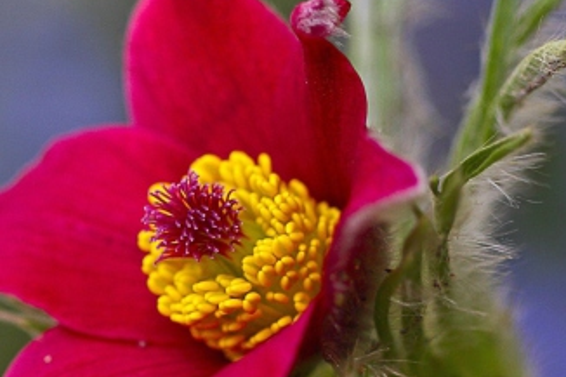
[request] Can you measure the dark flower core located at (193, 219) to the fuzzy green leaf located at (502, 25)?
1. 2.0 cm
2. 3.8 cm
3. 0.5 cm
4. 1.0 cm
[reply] 2. 3.8 cm
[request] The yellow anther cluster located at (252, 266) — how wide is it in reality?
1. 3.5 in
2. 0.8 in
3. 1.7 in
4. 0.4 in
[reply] 2. 0.8 in
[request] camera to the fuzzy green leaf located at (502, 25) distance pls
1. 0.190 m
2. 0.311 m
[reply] 1. 0.190 m
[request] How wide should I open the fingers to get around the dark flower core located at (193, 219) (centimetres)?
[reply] 0.9 cm
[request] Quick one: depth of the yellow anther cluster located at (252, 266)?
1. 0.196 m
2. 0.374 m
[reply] 1. 0.196 m
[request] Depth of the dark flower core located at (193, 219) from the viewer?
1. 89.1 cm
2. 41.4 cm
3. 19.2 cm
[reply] 3. 19.2 cm
